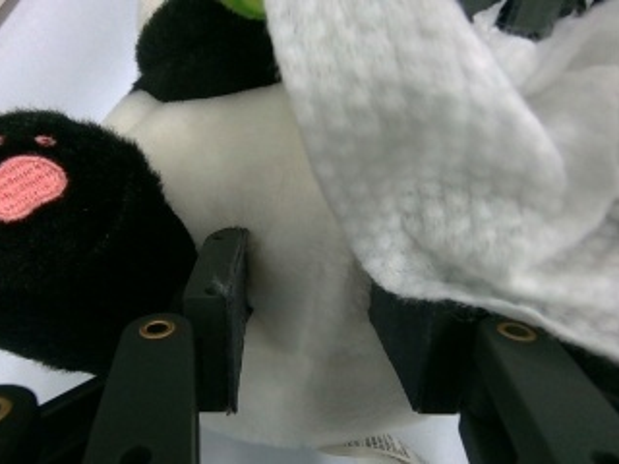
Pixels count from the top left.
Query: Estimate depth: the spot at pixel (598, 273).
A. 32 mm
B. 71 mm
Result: B. 71 mm
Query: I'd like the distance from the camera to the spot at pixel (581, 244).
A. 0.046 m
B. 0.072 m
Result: B. 0.072 m
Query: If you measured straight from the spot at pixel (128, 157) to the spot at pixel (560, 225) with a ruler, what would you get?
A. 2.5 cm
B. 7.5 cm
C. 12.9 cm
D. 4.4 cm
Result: B. 7.5 cm
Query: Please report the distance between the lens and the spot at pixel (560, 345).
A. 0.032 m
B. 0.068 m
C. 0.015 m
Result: B. 0.068 m
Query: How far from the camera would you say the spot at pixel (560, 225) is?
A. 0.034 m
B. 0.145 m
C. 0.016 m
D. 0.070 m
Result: D. 0.070 m
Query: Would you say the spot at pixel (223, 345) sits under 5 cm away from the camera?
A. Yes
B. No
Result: B. No
